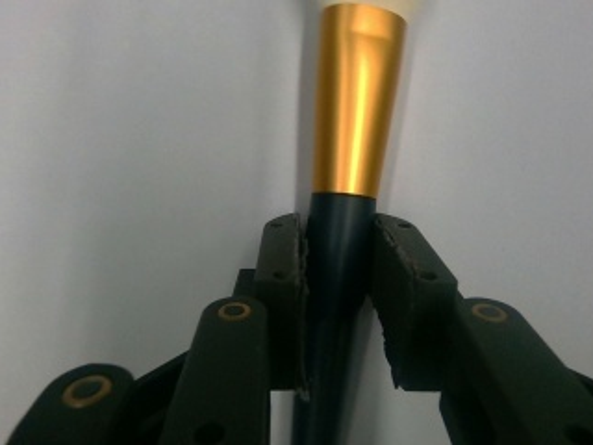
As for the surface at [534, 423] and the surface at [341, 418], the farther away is the surface at [341, 418].
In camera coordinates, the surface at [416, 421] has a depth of 10.9 cm.
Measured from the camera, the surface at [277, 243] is 8.3 cm away.
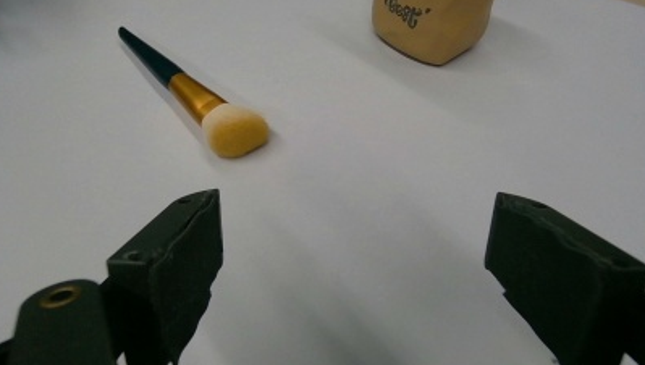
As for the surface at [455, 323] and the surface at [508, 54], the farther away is the surface at [508, 54].
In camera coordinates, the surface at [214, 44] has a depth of 27.1 cm.
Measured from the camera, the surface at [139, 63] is 25.7 cm away.
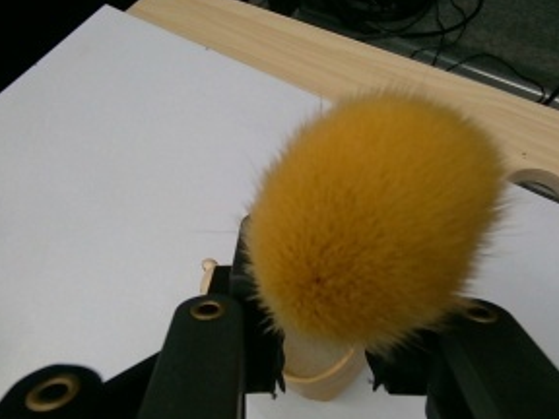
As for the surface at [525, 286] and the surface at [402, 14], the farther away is the surface at [402, 14].
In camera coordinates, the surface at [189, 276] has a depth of 32.3 cm.
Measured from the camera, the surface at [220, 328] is 7.0 cm away.
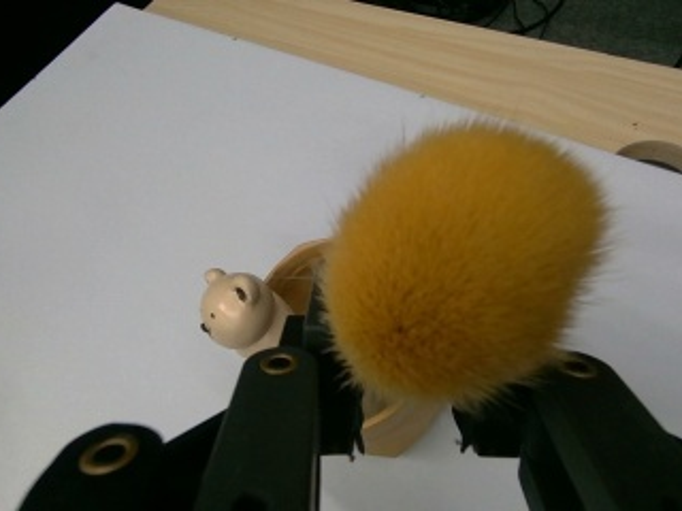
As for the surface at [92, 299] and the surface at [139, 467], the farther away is the surface at [92, 299].
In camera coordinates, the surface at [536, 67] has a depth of 32.8 cm.
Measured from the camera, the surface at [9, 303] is 33.7 cm away.
